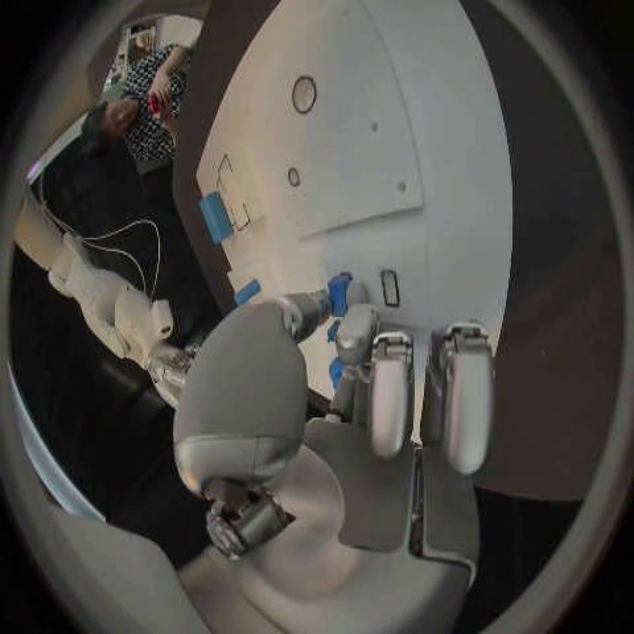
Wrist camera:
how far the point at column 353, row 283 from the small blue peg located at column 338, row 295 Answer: 1.3 centimeters
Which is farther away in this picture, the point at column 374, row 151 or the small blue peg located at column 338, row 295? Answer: The small blue peg located at column 338, row 295
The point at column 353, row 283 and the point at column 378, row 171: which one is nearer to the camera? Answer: The point at column 378, row 171
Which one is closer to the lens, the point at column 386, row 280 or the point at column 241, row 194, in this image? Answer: The point at column 386, row 280
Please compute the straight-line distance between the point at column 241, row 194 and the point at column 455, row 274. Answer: 19.9 centimeters
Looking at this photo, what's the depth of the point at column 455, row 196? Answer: 7.1 centimeters
